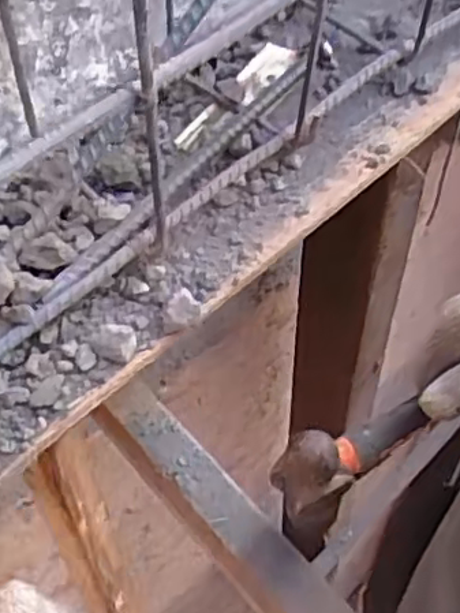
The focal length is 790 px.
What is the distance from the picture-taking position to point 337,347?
4.349ft

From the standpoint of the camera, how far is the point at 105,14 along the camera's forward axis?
1.940 feet

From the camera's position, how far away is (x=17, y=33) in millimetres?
544

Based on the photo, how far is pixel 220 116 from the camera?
62.8cm

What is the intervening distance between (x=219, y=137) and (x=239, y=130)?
0.02m

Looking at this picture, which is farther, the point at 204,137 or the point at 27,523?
the point at 27,523

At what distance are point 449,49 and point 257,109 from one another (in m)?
0.20

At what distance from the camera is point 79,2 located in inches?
22.38

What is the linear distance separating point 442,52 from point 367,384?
0.52 metres

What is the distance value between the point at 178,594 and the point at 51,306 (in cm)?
98.4

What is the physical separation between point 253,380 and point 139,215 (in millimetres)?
762

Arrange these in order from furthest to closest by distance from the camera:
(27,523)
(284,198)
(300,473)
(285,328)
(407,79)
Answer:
(285,328) > (27,523) > (407,79) > (284,198) > (300,473)

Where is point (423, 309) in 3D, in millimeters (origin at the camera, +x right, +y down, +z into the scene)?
(425, 6, 1735)

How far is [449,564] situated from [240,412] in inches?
31.93

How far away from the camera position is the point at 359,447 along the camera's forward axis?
1.649 feet

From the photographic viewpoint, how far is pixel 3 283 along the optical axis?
470 mm

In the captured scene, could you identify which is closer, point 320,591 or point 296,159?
point 320,591

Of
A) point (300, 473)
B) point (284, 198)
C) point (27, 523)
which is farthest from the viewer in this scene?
point (27, 523)

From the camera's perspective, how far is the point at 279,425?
4.509 ft

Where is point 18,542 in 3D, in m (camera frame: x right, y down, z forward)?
(-0.269, 0.301, 1.000)

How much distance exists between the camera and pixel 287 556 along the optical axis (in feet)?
1.84

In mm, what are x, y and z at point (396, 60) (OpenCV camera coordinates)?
(136, -201, 650)

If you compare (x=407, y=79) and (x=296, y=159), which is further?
(x=407, y=79)
